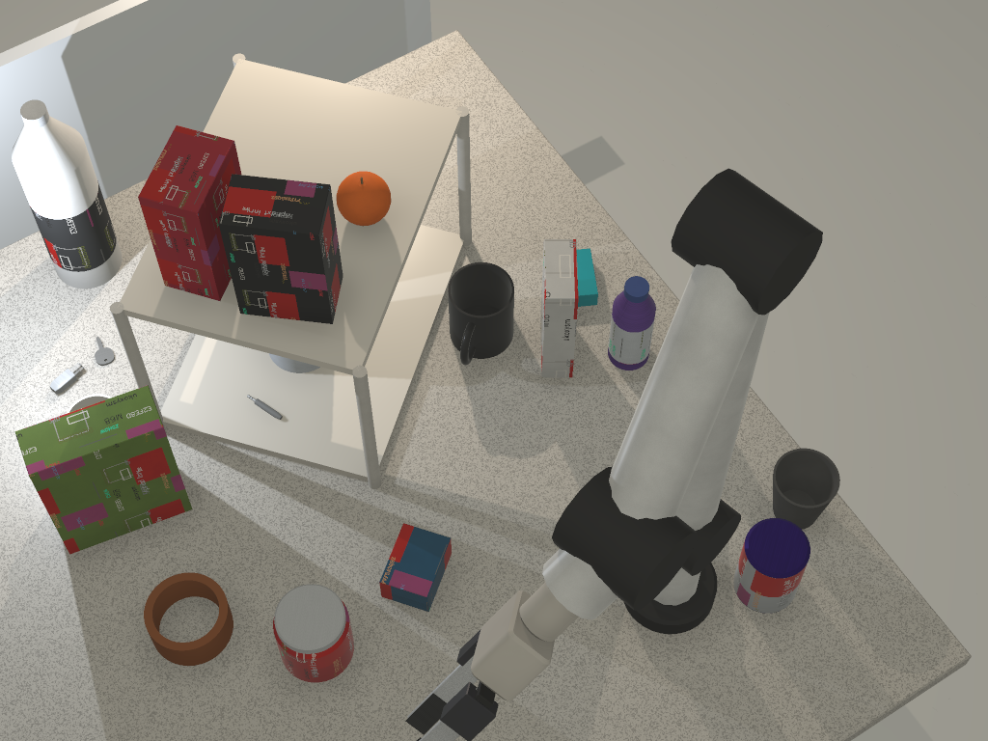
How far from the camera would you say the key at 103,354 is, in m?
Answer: 2.17
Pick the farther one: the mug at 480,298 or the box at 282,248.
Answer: mug
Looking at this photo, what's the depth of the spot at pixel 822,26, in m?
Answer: 3.25
